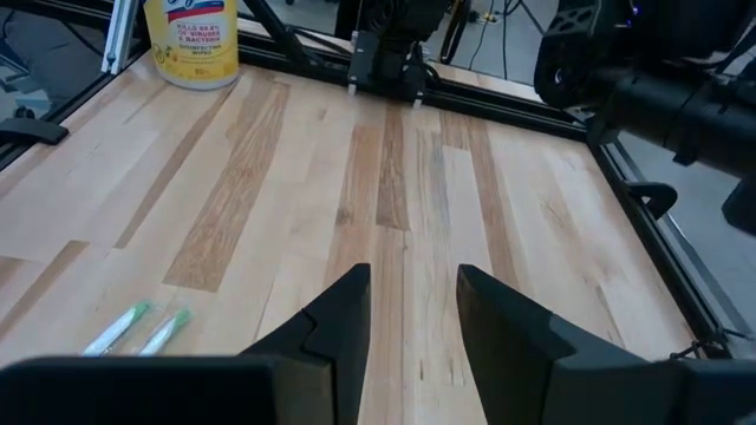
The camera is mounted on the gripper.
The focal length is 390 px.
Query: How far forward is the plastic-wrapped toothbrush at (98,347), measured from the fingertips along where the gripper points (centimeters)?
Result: Approximately 12.7 centimeters
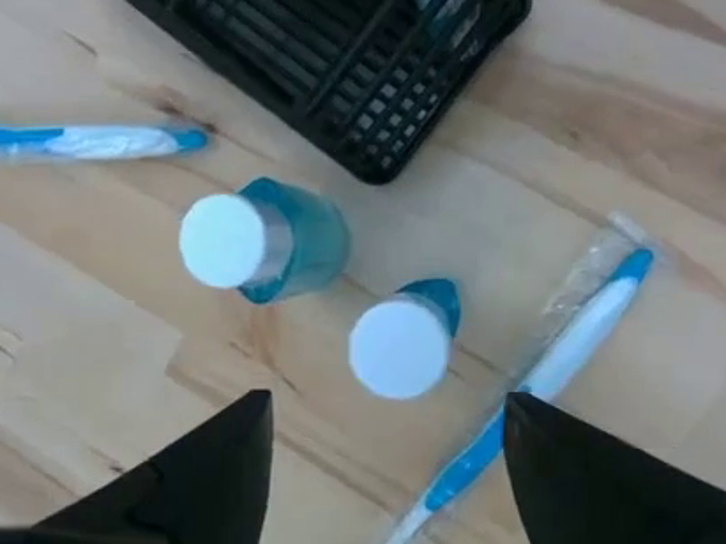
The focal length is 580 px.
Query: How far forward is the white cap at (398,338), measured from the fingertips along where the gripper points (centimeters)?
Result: Approximately 2.1 centimeters
